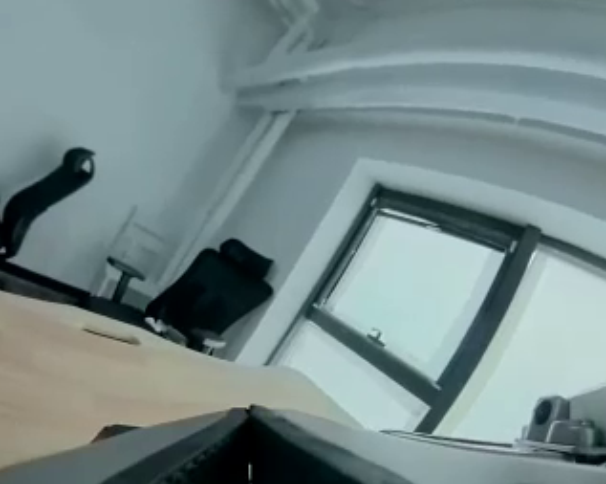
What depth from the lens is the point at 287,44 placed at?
1.786 m

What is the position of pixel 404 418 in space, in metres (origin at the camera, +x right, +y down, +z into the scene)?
(0.508, 0.809, 1.235)

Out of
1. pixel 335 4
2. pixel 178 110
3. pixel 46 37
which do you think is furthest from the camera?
pixel 335 4

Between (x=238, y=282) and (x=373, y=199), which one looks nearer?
(x=238, y=282)

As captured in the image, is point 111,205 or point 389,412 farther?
point 111,205

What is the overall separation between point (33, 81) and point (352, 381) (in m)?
2.473

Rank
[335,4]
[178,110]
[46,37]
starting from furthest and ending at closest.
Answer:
1. [335,4]
2. [178,110]
3. [46,37]

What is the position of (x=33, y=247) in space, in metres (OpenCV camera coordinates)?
(-1.700, 0.004, 1.356)

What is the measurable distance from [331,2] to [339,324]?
2451mm

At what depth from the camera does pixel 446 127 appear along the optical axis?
4.682 ft

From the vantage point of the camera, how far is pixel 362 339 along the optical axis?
1.492m

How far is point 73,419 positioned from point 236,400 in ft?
1.060

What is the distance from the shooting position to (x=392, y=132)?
63.73 inches

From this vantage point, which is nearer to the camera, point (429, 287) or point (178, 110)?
point (429, 287)

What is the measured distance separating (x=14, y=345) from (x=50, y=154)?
1717 mm

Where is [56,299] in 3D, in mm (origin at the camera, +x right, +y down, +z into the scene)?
(-1592, 360, 1435)

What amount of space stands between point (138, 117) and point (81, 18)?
74.2cm

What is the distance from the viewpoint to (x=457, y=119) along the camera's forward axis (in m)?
1.323

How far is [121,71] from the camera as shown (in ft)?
4.888

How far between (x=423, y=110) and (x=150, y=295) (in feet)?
6.272

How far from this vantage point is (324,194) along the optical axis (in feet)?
5.569

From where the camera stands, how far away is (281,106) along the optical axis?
1901 millimetres

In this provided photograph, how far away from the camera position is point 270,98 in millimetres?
1918
